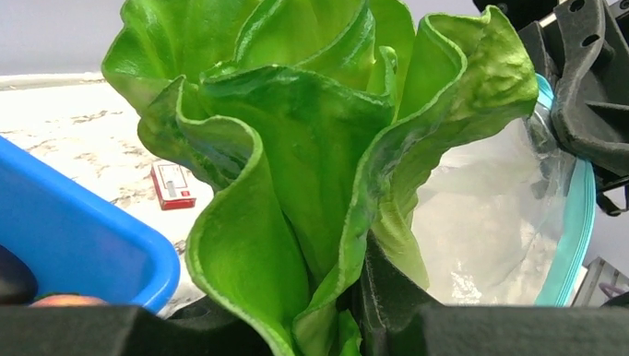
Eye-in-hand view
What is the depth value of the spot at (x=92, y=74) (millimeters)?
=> 640
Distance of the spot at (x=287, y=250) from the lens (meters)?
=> 0.082
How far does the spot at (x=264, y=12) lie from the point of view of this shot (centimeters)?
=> 10.3
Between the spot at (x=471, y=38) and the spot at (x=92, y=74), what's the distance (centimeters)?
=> 67.4
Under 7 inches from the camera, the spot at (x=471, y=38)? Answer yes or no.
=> Yes.
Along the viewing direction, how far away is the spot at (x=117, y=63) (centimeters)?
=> 10.7
